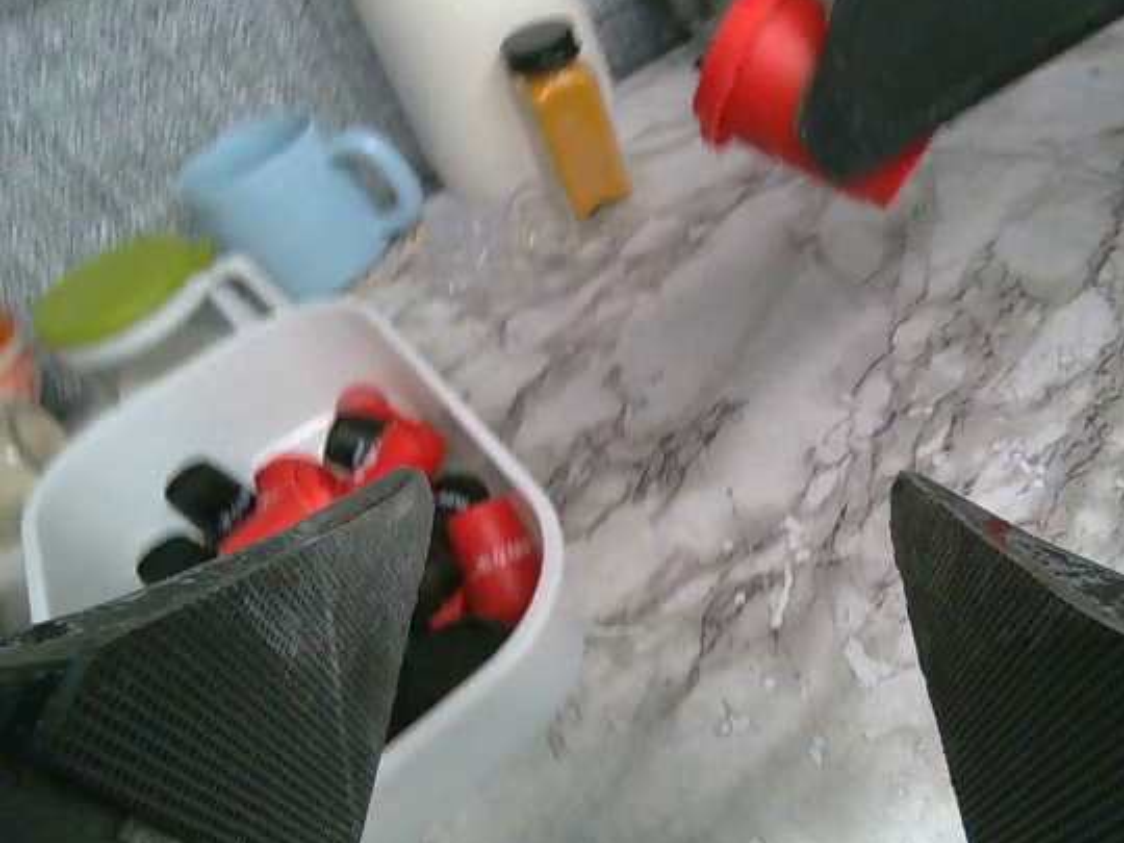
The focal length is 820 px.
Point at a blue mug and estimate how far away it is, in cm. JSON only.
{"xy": [275, 194], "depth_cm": 45.0}
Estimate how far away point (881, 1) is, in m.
0.128
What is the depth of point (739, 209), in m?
0.471
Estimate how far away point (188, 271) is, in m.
0.413
